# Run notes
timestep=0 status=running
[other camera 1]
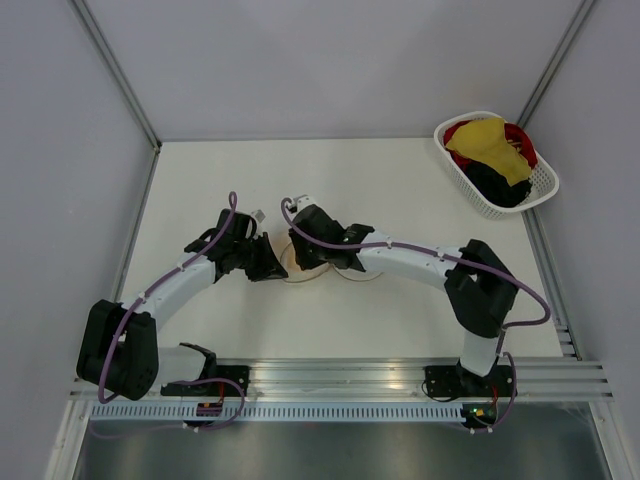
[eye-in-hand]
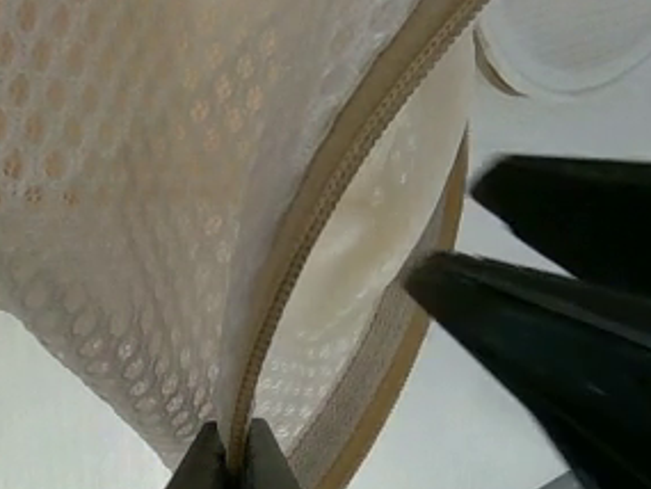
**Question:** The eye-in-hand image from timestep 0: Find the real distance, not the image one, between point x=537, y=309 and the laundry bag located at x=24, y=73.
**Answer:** 3.0 inches

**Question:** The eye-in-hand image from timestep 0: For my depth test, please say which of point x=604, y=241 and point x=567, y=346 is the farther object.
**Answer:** point x=604, y=241

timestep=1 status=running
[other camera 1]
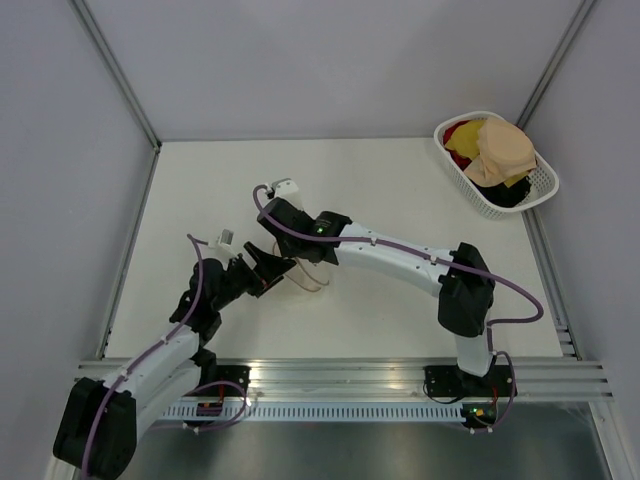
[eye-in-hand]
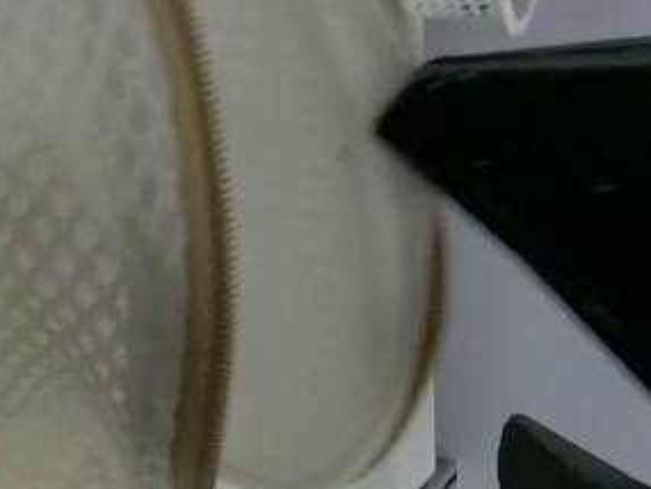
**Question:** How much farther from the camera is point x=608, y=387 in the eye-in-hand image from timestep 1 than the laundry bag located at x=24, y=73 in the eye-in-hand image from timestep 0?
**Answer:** 27.6 inches

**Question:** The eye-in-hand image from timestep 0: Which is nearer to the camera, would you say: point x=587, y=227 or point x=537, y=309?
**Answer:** point x=537, y=309

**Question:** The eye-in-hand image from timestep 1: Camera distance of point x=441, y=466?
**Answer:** 33.2 inches

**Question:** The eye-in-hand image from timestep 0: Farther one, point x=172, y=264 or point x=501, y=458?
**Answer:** point x=501, y=458

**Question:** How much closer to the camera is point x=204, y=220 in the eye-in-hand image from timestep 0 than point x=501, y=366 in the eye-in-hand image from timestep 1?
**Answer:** 28.3 inches

